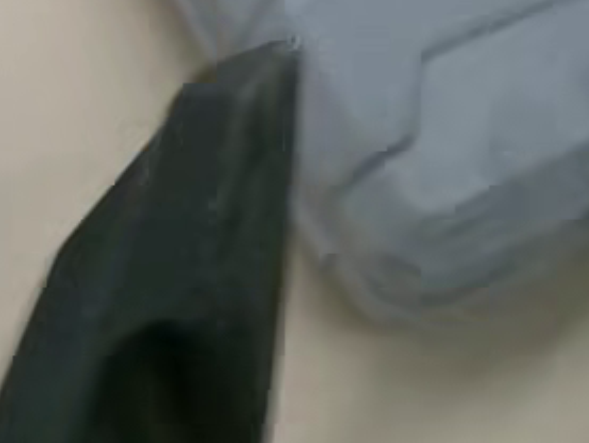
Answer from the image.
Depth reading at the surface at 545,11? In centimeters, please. 14.4
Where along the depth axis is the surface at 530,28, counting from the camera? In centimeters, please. 14.3
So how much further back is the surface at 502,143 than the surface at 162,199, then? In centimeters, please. 6.9
